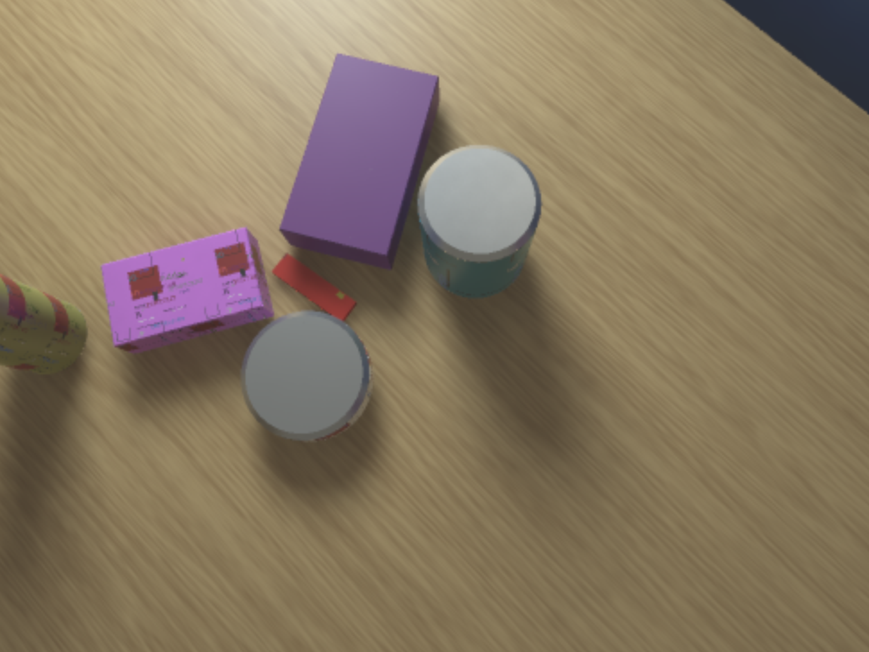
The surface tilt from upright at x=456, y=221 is 90 deg.
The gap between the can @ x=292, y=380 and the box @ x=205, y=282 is 0.011 metres.
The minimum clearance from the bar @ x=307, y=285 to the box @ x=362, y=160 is 0.007 metres.
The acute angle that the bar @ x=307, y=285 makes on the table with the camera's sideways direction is 35 deg.
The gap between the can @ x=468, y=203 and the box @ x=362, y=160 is 0.018 metres.
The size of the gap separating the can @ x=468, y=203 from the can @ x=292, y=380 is 0.068 metres.
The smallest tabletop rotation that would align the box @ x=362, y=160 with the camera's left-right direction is 75 deg.
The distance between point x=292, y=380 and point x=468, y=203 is 0.167 metres.
